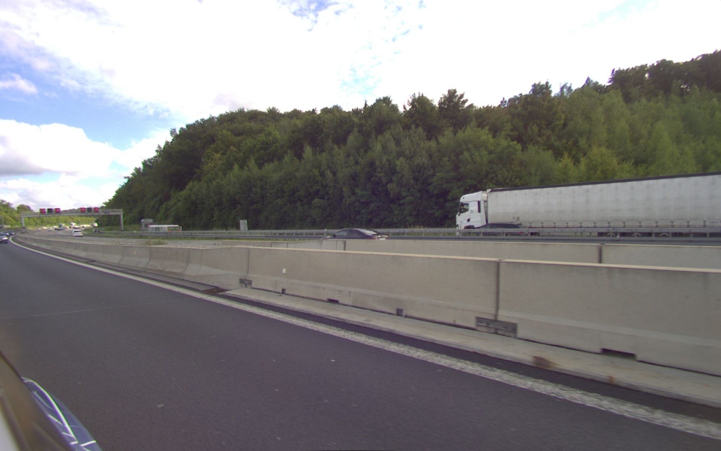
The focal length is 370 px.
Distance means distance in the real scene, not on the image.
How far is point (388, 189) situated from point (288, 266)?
42770 millimetres

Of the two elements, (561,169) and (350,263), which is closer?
(350,263)

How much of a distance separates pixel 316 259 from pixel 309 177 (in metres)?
54.7

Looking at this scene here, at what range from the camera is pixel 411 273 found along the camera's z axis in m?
5.65

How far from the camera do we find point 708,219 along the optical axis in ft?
67.2

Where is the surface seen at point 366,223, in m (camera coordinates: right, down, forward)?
(1.56, -0.05, 51.61)

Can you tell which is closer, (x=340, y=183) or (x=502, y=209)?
(x=502, y=209)

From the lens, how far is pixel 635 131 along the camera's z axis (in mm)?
57400

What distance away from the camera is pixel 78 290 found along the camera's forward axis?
9.52m

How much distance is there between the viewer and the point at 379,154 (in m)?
51.8

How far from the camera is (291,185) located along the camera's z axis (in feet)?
212

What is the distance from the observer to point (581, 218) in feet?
80.9

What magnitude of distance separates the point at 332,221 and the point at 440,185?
64.0ft

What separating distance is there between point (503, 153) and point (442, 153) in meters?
7.43

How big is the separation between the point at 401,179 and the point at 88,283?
41.0 meters

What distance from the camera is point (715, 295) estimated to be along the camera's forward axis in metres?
3.42

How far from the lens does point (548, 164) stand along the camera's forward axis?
1580 inches

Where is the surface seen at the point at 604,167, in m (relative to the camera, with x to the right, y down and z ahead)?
(23.49, -5.16, 35.20)

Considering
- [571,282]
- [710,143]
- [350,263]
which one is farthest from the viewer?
[710,143]

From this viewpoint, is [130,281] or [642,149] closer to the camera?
[130,281]

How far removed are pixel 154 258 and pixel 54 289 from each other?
12.3 ft

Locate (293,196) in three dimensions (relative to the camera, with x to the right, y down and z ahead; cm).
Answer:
(-1042, -450, 6351)

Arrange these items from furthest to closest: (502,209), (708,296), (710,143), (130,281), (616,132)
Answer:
(710,143) → (616,132) → (502,209) → (130,281) → (708,296)
